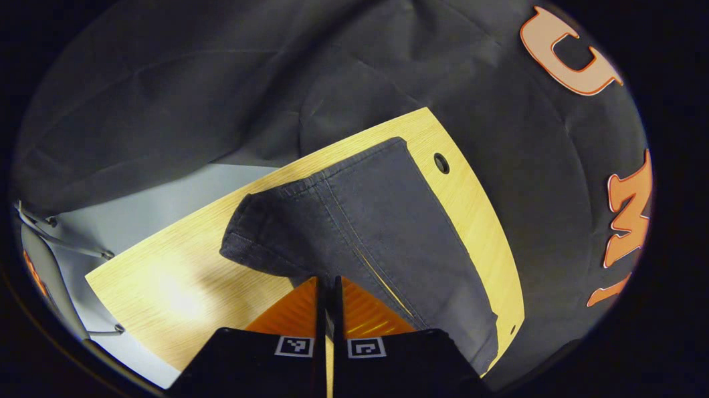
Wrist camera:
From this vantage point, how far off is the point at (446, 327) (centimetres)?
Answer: 29.6 cm
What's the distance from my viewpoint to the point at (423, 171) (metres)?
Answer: 0.387 m
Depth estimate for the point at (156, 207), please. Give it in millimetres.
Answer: 620 mm
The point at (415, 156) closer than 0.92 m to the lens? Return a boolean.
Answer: True
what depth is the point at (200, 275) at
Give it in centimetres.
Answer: 15.0 cm
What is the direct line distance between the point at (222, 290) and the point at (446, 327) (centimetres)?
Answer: 36.5 cm
